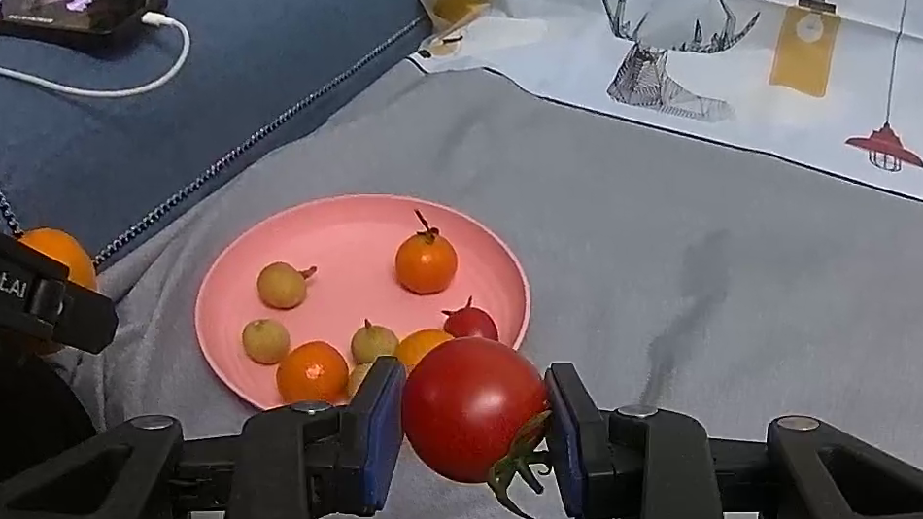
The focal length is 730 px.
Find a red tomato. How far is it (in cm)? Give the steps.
Position in the image: (474, 409)
Edge pixels: (421, 458), (512, 347)
Span in pixels = sqrt((512 - 421)**2 + (458 - 347)**2) = 144 px
True span ~ 2.7 cm
Distance = focal length * true span / span in pixels = 730 * 2.7 / 144 = 13.7 cm
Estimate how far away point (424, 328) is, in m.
0.43
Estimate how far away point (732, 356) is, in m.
0.41
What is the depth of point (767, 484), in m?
0.09
